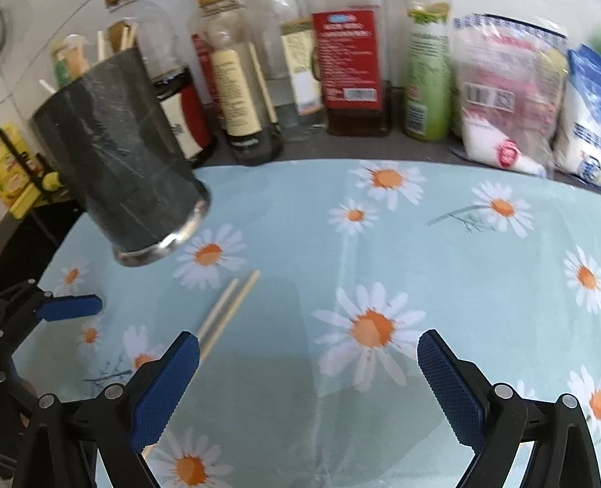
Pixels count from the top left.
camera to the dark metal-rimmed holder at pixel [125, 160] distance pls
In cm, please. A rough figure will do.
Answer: approximately 16 cm
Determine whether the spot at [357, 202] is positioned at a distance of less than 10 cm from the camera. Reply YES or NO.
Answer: NO
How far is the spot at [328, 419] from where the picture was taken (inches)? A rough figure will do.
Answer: approximately 5 in
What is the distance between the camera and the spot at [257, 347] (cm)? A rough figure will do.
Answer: approximately 15 cm
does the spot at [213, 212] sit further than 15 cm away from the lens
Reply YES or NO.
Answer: YES
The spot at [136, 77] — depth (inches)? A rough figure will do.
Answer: approximately 6 in
